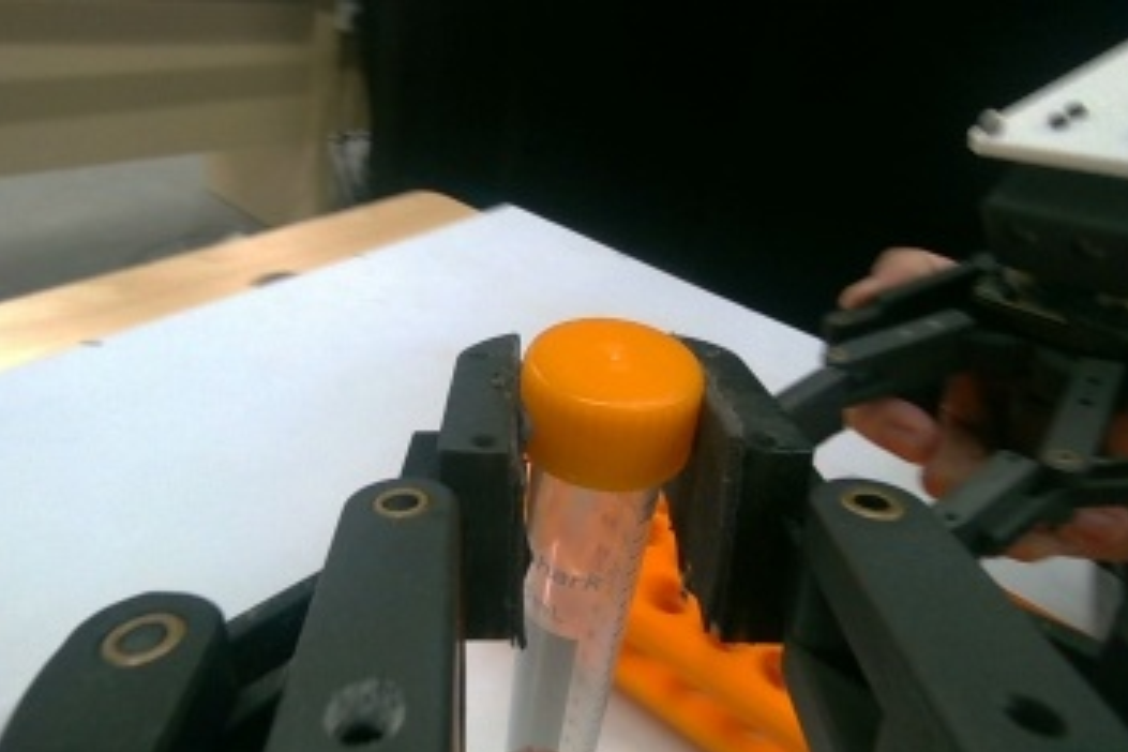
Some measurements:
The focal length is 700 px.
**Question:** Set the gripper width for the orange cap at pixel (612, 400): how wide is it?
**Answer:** Measured across, the orange cap at pixel (612, 400) comes to 2.3 centimeters.

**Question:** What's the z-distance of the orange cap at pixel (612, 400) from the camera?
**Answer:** The orange cap at pixel (612, 400) is at a depth of 9.0 centimeters.

